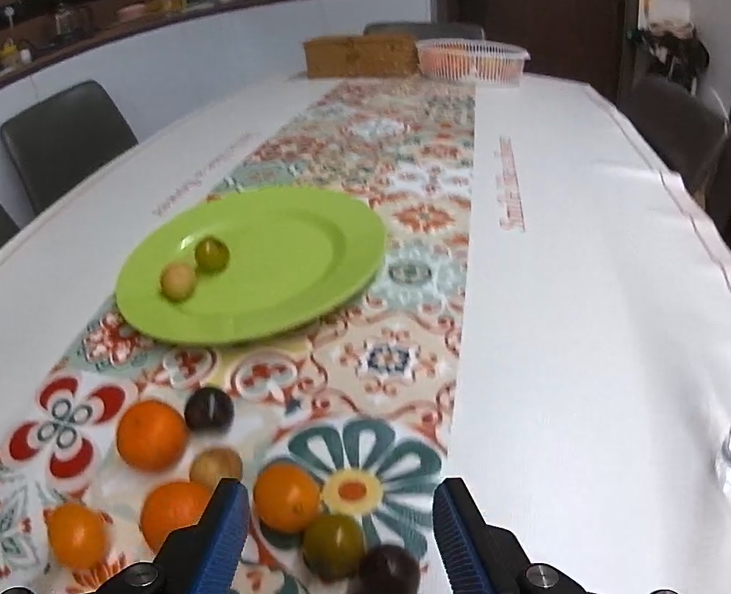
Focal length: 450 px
(1) In terms of distance to the camera, which is greater: the spot at (249, 76) or the spot at (346, 174)?
Solution: The spot at (249, 76).
(2) What distance separates the spot at (357, 457) from the camera? Use mm.
Solution: 223 millimetres.
(3) Please tell me the depth of the spot at (33, 327) as seen from the camera. Use mm.
Solution: 334 millimetres.
(4) Does the spot at (655, 503) lie farther from the camera than the spot at (345, 389)?
Solution: No.
(5) What's the camera's distance to the spot at (604, 38)? Use mm.
Solution: 1851 millimetres.
